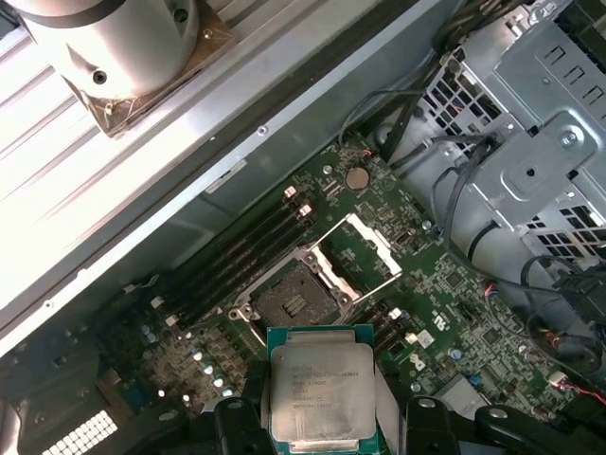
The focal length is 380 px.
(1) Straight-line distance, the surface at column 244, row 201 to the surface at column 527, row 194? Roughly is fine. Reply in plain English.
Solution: Roughly 21 centimeters.
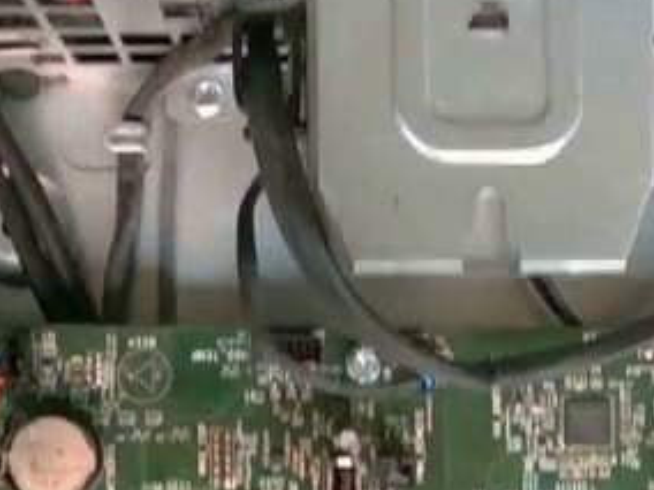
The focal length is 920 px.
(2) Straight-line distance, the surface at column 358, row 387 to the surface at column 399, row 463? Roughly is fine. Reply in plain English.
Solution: Roughly 2 centimeters.
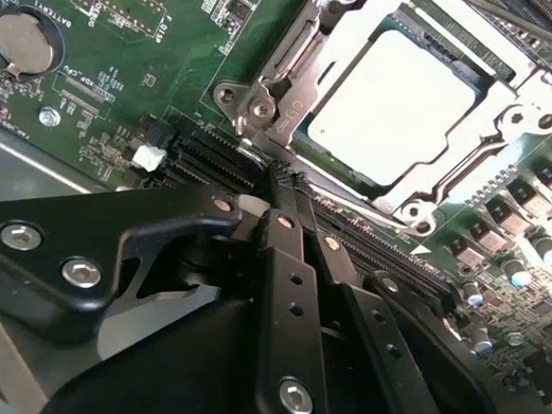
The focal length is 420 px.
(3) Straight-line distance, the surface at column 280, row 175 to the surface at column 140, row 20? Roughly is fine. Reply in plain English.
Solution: Roughly 7 centimeters.
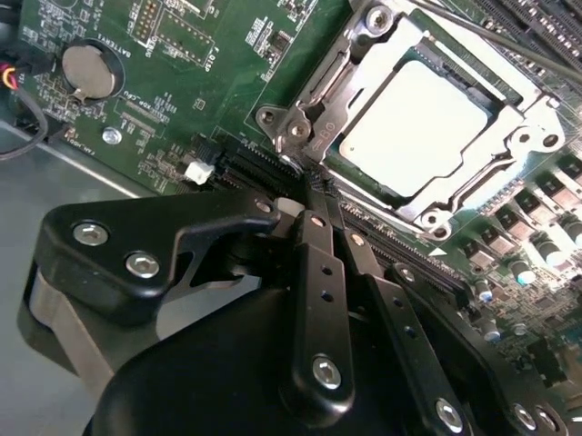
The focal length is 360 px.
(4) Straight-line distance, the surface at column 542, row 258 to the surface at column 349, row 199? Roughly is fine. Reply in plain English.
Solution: Roughly 9 centimeters.
